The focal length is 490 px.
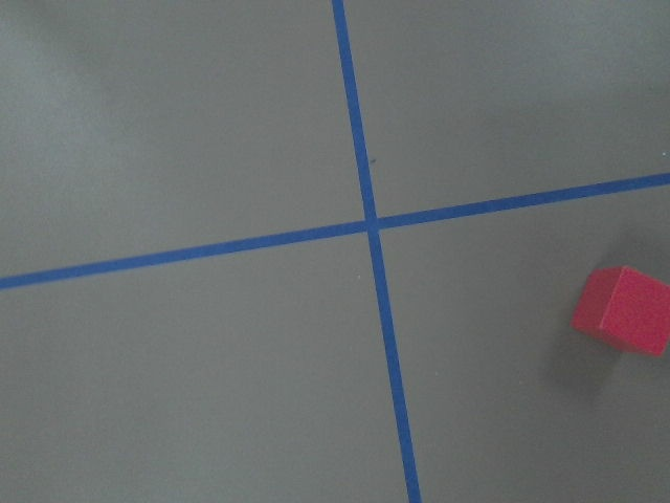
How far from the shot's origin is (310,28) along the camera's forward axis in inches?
17.38

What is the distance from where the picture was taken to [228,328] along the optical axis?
41.9cm

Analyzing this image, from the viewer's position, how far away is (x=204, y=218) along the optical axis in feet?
1.407

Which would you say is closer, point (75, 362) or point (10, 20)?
point (75, 362)

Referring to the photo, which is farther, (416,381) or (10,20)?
(10,20)

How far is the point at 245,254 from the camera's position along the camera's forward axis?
42.5 centimetres

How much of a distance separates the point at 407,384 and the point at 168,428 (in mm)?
207

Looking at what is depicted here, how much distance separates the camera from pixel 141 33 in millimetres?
448

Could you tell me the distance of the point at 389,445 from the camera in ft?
1.327

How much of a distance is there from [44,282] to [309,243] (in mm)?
237

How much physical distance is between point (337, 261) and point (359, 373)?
0.318 feet

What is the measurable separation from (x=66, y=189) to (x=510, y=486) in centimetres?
46.0

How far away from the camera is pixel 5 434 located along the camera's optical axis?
1.371 feet

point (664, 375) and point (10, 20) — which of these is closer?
point (664, 375)

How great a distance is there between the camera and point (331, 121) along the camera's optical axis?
43.3cm

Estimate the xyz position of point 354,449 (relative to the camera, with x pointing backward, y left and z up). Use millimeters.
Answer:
(-405, -16, -163)

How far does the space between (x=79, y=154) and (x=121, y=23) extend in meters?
0.129

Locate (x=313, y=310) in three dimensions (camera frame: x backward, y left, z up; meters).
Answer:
(-0.418, 0.018, -0.049)

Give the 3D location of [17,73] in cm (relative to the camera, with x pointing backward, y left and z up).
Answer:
(-44.9, 29.5, 16.7)

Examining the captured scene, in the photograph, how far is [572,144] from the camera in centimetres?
42.2

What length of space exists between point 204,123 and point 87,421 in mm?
279
